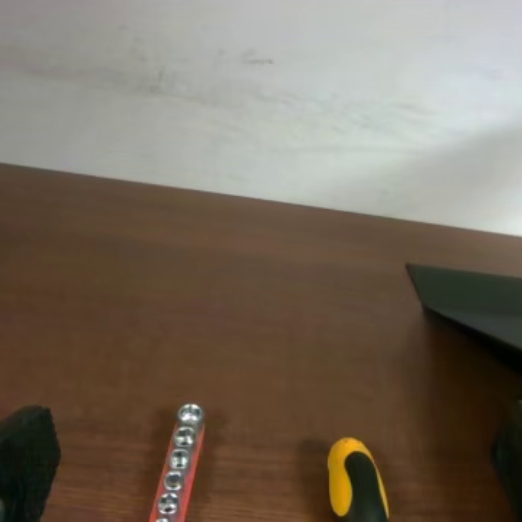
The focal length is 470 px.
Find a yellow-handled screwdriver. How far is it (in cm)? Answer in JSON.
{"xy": [357, 486], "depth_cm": 24.3}
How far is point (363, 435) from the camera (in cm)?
31.2
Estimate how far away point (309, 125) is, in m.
0.58
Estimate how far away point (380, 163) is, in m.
0.61
